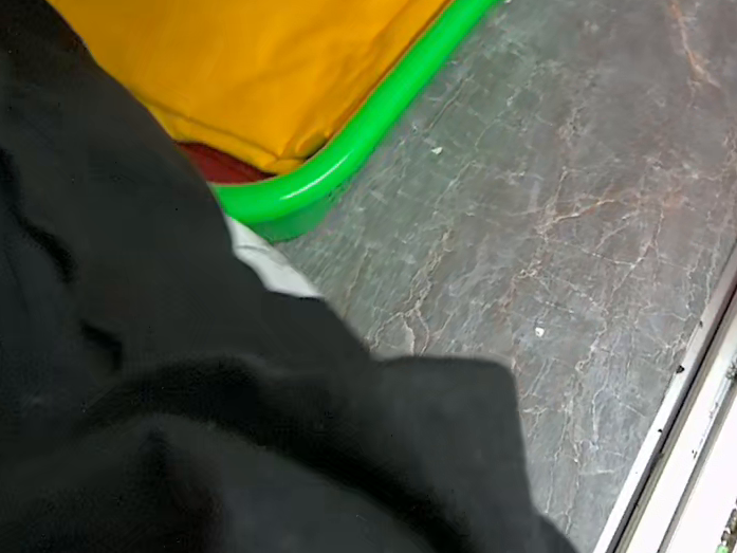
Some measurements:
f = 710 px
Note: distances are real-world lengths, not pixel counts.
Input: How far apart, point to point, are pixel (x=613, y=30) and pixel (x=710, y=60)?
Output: 7.0 centimetres
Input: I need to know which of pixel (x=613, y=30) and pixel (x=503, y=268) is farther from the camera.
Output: Pixel (x=613, y=30)
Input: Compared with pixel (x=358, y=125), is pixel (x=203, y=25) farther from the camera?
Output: Yep
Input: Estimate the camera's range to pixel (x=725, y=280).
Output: 39.3 centimetres
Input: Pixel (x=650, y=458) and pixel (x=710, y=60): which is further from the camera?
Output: Pixel (x=710, y=60)
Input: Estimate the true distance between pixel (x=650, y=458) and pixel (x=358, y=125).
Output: 21.9 centimetres
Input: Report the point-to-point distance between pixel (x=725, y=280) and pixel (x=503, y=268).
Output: 13.5 centimetres
